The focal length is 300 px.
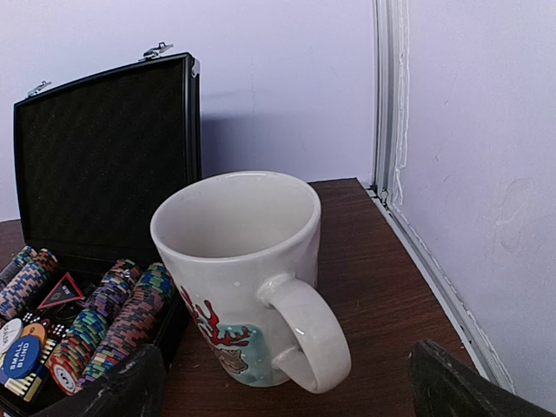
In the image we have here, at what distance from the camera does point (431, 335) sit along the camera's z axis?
216 millimetres

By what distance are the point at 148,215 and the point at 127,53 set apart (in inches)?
11.10

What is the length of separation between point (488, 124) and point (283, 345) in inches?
9.91

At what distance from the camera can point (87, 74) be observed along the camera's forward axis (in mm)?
380

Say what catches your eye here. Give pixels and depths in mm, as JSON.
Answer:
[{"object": "chips", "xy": [113, 317], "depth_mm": 215}, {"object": "patterned mug", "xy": [243, 269], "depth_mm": 121}]

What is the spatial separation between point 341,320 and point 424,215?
0.21 meters

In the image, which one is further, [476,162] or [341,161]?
[341,161]

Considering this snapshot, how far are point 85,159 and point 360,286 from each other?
1.095ft

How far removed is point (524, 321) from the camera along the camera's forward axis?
0.554ft

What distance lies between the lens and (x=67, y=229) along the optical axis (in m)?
0.31

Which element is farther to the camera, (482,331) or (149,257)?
(149,257)

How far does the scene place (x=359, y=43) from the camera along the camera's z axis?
1.306ft

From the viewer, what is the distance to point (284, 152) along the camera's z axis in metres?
0.47

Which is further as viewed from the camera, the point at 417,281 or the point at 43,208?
the point at 43,208

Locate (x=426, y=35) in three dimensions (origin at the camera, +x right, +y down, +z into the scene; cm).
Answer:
(18.0, -21.2, 29.4)

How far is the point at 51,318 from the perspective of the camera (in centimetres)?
22.3

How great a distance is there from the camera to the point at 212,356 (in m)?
0.22

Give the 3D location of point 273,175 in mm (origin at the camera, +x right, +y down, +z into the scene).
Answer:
(-5, -19, 181)
